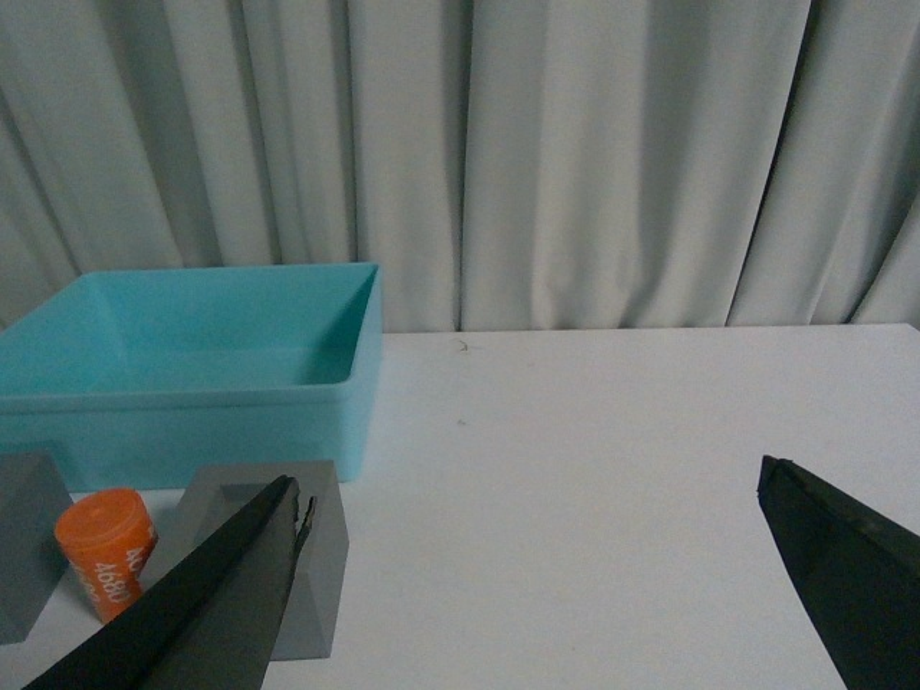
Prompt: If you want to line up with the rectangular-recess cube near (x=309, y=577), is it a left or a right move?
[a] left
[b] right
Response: a

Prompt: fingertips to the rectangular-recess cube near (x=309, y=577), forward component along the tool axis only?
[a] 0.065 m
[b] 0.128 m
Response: b

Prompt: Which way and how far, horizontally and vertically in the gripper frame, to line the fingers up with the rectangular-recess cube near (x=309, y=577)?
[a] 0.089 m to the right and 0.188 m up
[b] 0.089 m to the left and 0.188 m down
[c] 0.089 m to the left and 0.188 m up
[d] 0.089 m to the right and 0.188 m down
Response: b

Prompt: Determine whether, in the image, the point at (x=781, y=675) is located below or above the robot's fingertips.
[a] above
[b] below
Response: b

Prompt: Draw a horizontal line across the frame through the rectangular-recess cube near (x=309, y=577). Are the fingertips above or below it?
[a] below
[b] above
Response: b

